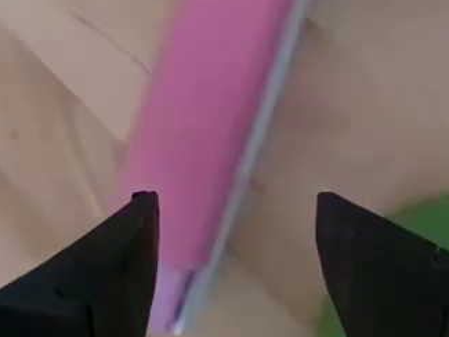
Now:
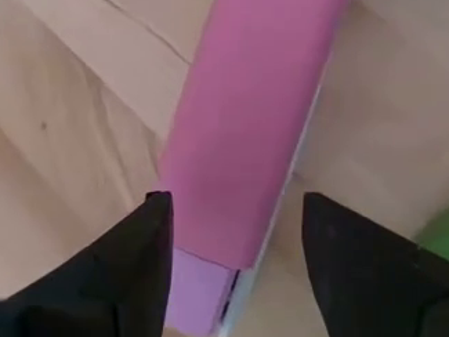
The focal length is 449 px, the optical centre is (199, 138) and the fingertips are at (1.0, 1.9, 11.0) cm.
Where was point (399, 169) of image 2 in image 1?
[347, 175]
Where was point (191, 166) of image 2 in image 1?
[149, 167]
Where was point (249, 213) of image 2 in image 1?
[200, 216]
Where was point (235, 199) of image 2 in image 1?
[189, 203]
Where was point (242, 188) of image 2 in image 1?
[196, 192]
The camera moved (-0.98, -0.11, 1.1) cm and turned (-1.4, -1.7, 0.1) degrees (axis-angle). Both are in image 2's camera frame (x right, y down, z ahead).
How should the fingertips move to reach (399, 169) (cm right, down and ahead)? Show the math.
Same point in image 1: (347, 175)
Lens distortion: small
With the camera's turn undone = (347, 175) rotated by (1.4, 1.7, -0.1) degrees = (362, 164)
Shift in x = 362 - 399 = -37 px
Pixels from centre = 362 - 199 = 163 px
Depth = (focal length * move right - pixels from centre * move ahead) / shift = (449 * (-0.98) - 163 * 1.1) / (-37) = (-440.02 - 179.3) / (-37) = -619.32 / (-37) = 16.7 cm
Right of the camera = (x - centre x) * depth / focal length = (399 - 199) * 16.7 / 449 = 7.4 cm
Down from the camera = (y - centre y) * depth / focal length = (169 - 138) * 16.7 / 449 = 1.2 cm
Offset = (right, down, depth) - fingertips = (7.4, 1.2, 16.7) - (1.0, 1.9, 11.0) = (6.4, -0.7, 5.7) cm
Would closing now pinch that exact spot? no
